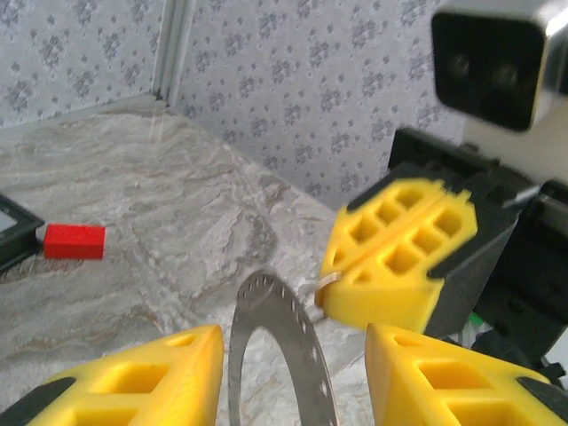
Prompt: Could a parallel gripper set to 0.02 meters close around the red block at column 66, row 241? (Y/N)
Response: N

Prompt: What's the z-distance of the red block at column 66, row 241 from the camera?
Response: Estimated at 39.0 centimeters.

